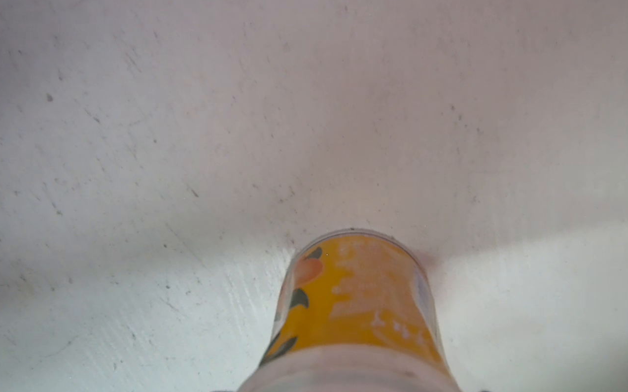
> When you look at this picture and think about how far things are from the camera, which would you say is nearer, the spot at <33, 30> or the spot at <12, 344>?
The spot at <33, 30>
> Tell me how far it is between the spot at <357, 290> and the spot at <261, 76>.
Approx. 0.077 m
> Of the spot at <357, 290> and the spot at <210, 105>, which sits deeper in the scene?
The spot at <210, 105>
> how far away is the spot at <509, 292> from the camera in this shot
Approx. 0.132 m
